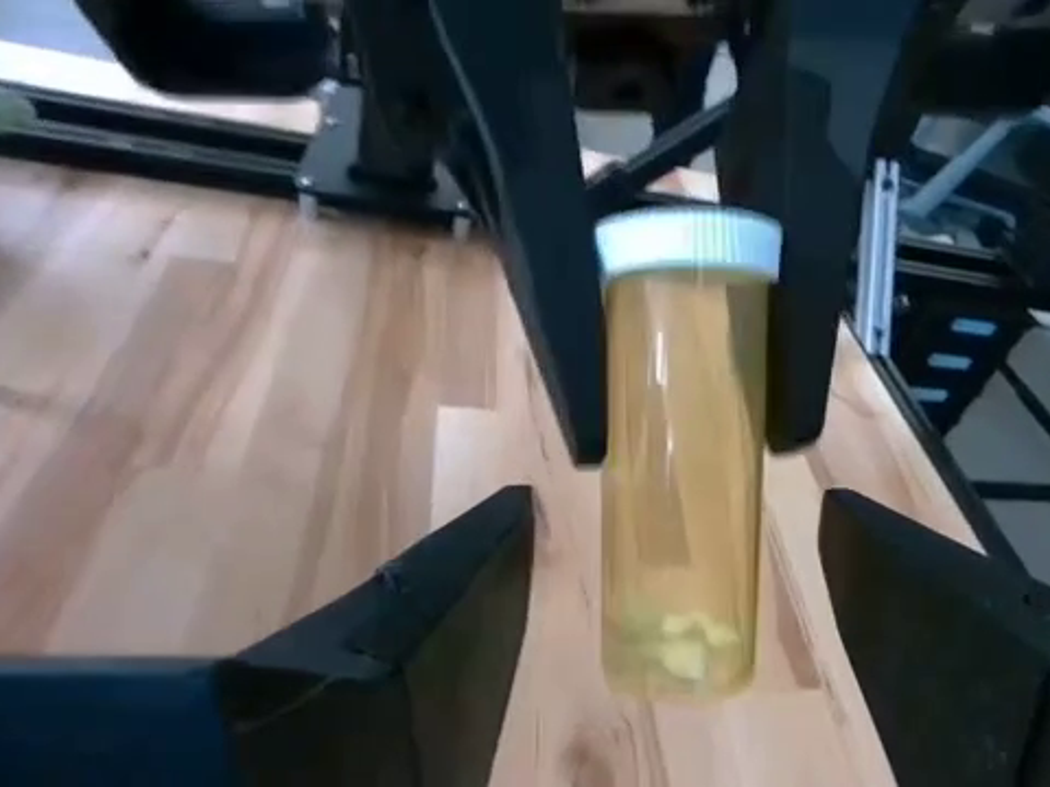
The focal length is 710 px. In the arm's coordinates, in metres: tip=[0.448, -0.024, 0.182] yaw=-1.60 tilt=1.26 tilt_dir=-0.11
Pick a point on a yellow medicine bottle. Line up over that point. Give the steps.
Yellow medicine bottle: at (685, 462)
Where the gripper would land: (691, 523)
Gap right in the picture ≈ -0.007 m
Gap up in the picture ≈ -0.006 m, after correcting for the viewing angle (in raw pixels, the point is above the landing spot)
Picture right, in the arm's axes = (cos(yaw), sin(yaw)) = (cos(-1.60), sin(-1.60)) = (-0.029, -1.000)
Picture up, in the arm's axes = (-sin(yaw), cos(yaw)) = (1.000, -0.029)
Move = gap right × picture right + gap up × picture up = -0.007 × (-0.029, -1.000) + (-0.006) × (1.000, -0.029) = (-0.006, 0.007) m
Goal = tip + move = (0.448, -0.024) + (-0.006, 0.007) = (0.442, -0.017) m
Distance to move = √((-0.006)² + 0.007²) = 0.009 m
Lined up before the move (within 0.02 m)? 0.009 < 0.02, so yes
